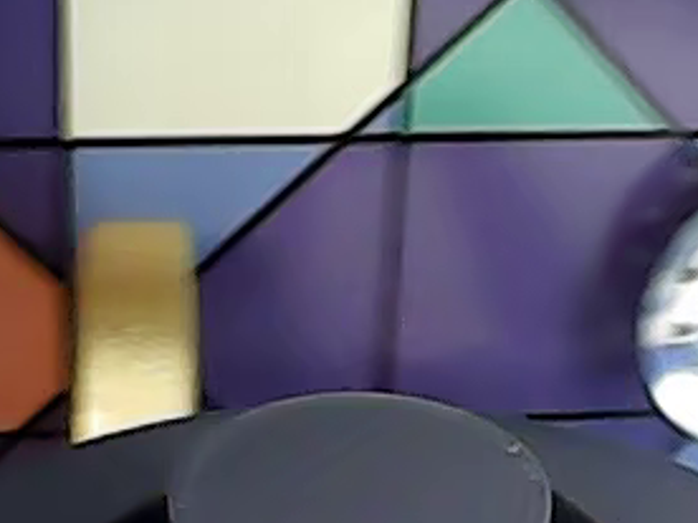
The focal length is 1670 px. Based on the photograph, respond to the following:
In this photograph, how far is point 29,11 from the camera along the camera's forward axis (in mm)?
257

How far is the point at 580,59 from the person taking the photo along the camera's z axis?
0.27 metres

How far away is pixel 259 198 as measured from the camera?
276mm

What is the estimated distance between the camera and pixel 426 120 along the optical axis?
0.27 m

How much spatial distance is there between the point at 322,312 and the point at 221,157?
0.03 m

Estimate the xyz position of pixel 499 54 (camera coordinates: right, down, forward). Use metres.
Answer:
(0.024, -0.034, 0.270)

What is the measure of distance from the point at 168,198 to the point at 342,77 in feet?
0.12

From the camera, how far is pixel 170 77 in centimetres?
26.5

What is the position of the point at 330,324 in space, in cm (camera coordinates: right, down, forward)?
(-0.3, 1.1, 28.9)

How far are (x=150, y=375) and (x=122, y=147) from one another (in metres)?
0.06

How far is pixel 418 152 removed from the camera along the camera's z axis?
276 mm

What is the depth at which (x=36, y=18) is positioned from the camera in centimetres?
25.7

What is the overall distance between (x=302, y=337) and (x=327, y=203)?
0.086 ft

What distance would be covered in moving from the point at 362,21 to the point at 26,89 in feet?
0.18

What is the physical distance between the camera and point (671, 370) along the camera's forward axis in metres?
0.29

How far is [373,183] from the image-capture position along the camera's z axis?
278 millimetres

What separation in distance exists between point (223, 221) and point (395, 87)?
0.04 metres

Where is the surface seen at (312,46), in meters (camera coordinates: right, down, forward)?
(-0.006, -0.034, 0.265)
